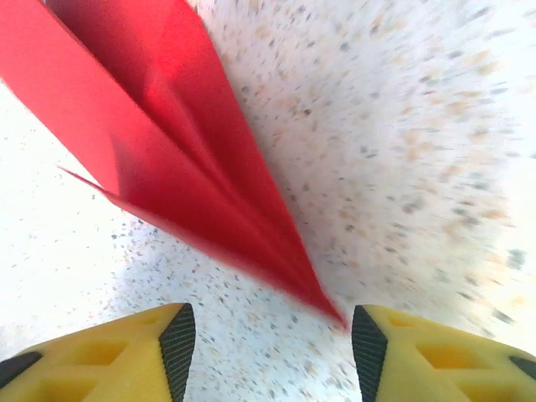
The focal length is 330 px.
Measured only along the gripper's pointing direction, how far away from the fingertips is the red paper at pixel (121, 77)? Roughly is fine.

3 inches from the fingertips.

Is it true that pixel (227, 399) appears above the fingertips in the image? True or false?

False.

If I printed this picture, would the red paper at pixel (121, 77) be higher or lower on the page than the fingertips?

The red paper at pixel (121, 77) is higher in the picture.

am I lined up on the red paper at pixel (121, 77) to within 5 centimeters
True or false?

False.

